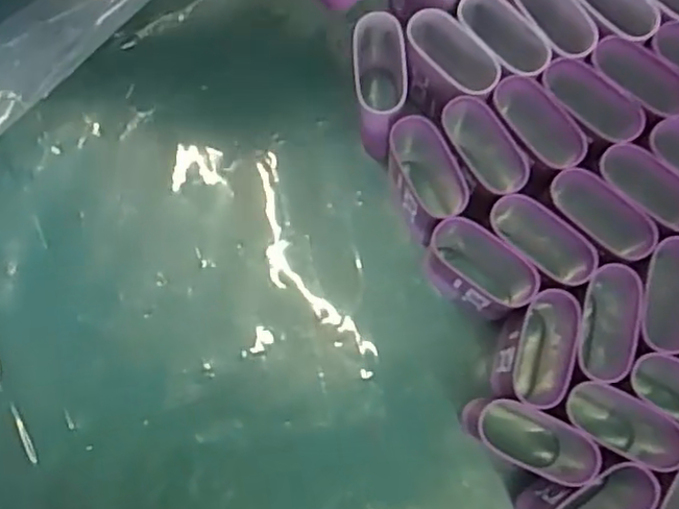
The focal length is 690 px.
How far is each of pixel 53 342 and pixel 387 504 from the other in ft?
0.435

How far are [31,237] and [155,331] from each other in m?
0.060

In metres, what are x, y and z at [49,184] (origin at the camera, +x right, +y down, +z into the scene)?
(-0.109, -0.027, 0.260)

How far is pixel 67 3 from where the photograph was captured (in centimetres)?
25.9

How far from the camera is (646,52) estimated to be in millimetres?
215

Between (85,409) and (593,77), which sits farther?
(85,409)

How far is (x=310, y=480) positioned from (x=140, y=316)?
0.276 feet

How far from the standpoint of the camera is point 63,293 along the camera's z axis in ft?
0.826

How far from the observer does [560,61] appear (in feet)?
0.706

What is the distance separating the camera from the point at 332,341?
251mm

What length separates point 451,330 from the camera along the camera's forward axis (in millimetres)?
246

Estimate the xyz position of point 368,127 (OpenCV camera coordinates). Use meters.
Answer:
(0.010, -0.043, 0.235)

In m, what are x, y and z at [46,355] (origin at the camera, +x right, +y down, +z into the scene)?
(-0.106, 0.036, 0.248)

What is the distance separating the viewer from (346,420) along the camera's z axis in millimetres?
246

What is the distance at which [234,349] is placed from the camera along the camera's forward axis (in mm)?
245

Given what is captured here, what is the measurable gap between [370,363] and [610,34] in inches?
5.32

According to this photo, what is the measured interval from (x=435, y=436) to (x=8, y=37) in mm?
215

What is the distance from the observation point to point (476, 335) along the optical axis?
243 millimetres

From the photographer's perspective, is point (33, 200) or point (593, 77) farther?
point (33, 200)

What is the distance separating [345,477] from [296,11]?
18.1 centimetres
